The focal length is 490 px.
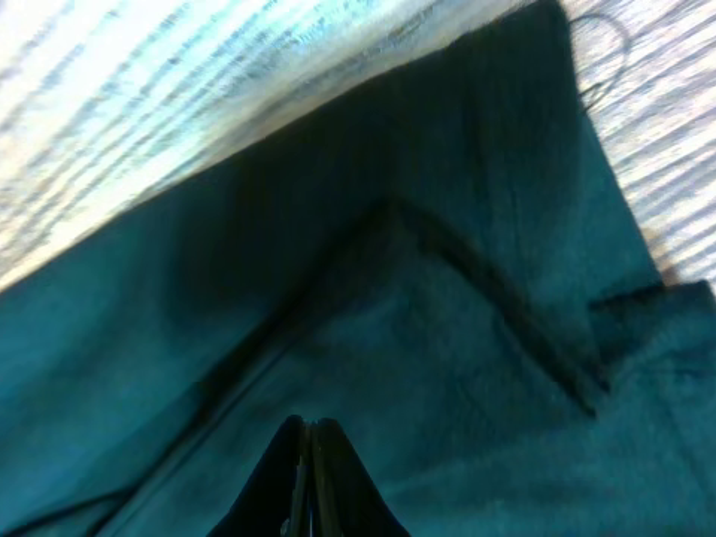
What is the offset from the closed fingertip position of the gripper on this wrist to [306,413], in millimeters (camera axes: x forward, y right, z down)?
(41, -5, 6)

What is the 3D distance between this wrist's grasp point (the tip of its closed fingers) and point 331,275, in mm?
43

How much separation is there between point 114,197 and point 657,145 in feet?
0.41

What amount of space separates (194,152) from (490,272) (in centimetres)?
7.6

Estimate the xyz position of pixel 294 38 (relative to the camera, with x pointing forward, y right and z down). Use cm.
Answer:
(10.1, -1.4, -4.9)

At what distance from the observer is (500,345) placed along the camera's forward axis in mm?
129

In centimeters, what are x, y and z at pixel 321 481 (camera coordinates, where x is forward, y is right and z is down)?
(6.6, -0.5, 2.9)

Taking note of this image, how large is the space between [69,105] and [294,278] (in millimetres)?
67

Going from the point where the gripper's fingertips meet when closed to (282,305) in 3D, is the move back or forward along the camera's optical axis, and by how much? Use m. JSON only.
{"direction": "forward", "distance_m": 0.031}

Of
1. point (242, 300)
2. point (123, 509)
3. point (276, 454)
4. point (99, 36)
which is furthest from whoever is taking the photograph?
point (123, 509)

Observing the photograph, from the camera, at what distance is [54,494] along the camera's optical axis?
0.14 metres

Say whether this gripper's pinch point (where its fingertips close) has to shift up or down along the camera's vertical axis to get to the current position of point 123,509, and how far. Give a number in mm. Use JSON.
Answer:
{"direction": "down", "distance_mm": 42}

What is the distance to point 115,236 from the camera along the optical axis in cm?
11.7

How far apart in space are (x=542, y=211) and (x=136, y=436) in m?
0.13

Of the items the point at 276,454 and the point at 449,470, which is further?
the point at 449,470

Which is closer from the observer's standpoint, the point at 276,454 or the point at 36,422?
the point at 276,454

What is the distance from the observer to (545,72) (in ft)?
0.34

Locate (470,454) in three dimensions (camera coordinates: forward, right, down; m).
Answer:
(0.139, 0.031, 0.052)

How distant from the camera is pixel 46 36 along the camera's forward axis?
0.325ft

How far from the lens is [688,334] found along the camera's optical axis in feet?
0.42

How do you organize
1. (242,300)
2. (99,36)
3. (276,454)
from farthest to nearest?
(242,300) > (99,36) > (276,454)

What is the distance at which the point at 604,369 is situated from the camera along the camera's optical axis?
130 mm

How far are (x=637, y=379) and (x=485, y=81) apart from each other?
0.280ft

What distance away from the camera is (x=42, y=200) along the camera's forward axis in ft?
0.37

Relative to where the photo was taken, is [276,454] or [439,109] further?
[439,109]

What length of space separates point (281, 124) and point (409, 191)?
3.3 cm

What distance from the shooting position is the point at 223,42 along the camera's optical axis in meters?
0.10
